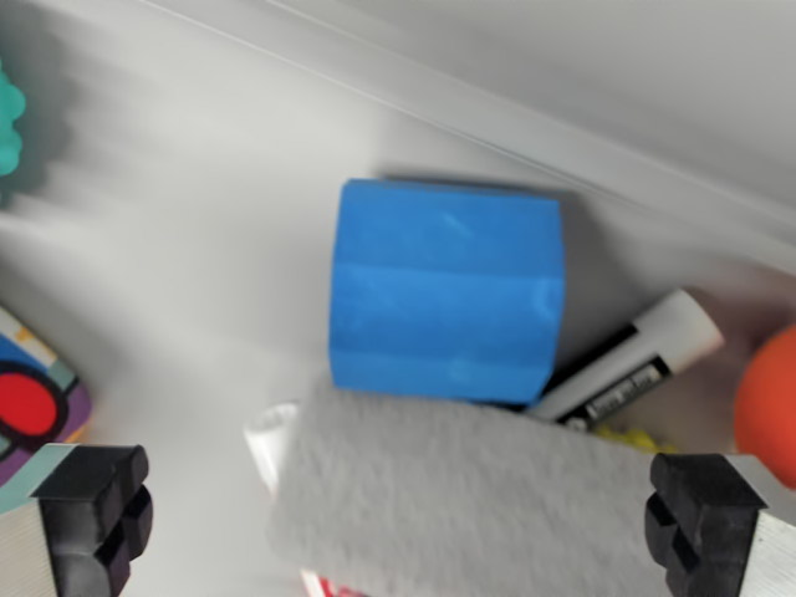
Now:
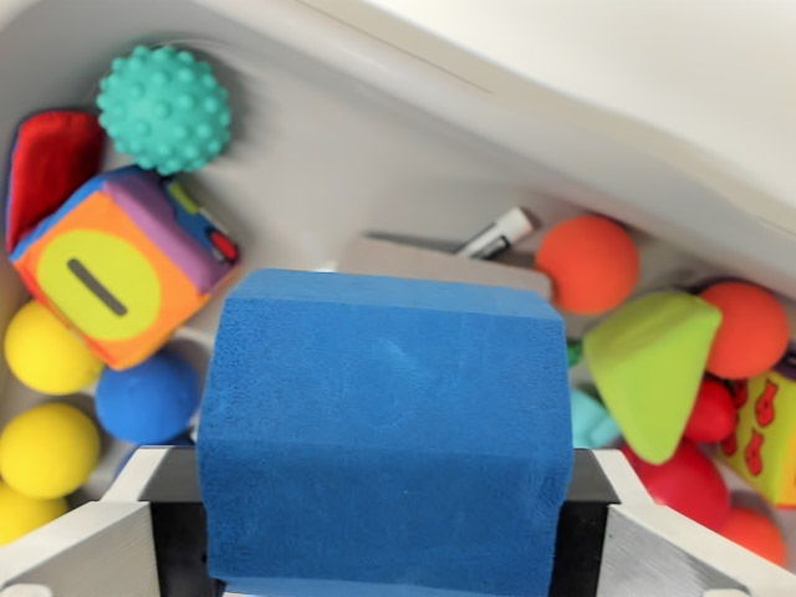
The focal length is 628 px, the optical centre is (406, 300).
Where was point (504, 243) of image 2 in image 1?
[658, 372]
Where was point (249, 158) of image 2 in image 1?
[88, 200]
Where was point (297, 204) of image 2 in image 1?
[201, 293]
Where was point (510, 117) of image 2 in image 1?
out of view
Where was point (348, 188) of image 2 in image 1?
[309, 257]
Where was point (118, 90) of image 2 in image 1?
out of view
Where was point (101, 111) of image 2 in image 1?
out of view
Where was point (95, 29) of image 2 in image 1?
out of view
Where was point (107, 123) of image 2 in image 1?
out of view
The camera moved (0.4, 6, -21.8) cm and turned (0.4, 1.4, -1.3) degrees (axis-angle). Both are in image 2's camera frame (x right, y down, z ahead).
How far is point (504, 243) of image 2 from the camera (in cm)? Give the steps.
Match in image 1: (658, 372)
Lens distortion: small
Corrected for the turn = (658, 372) rotated by (-0.4, -1.4, 1.3) degrees = (639, 381)
Shift in y = 381 − 243 = 138 px
Pixels from centre = 381 − 300 = 81 px
Depth = (focal length × move down − pixels from centre × move ahead) ÷ shift = (628 × 6 − 81 × (-21.8)) ÷ 138 = (3768 − (-1765.8)) ÷ 138 = 5533.8 ÷ 138 = 40.1 cm
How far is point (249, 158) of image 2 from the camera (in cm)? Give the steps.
Match in image 1: (88, 200)
Lens distortion: small
Corrected for the turn = (88, 200) rotated by (-0.4, -1.4, 1.3) degrees = (71, 196)
Shift in x = 71 − 249 = -178 px
Pixels from centre = 71 − 406 = -335 px
Depth = (focal length × move right − pixels from centre × move ahead) ÷ shift = (628 × 0.4 − (-335) × (-21.8)) ÷ (-178) = (251.2 − 7303) ÷ (-178) = -7051.8 ÷ (-178) = 39.6 cm
